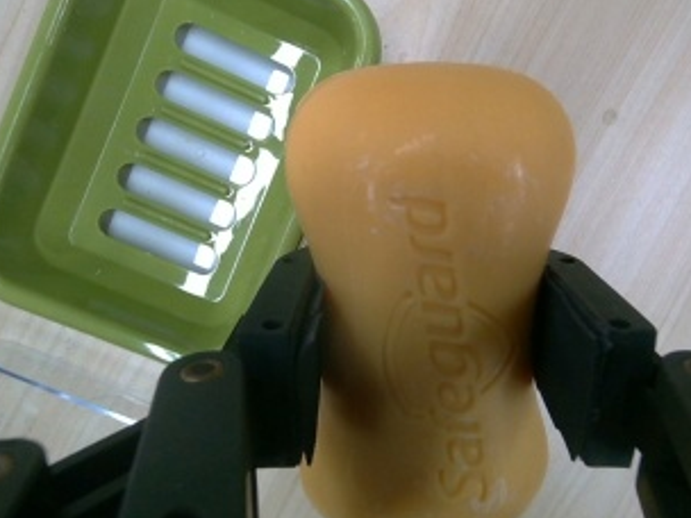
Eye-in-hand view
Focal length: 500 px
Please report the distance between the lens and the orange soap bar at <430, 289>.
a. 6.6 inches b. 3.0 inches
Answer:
b.
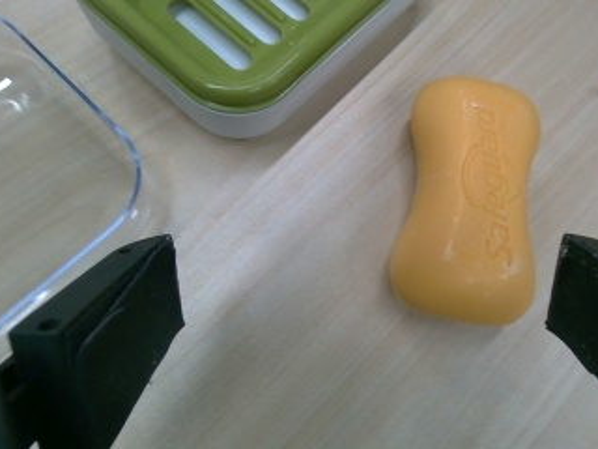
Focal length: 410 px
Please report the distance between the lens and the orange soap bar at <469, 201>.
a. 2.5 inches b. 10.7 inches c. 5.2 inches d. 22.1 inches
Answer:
c.
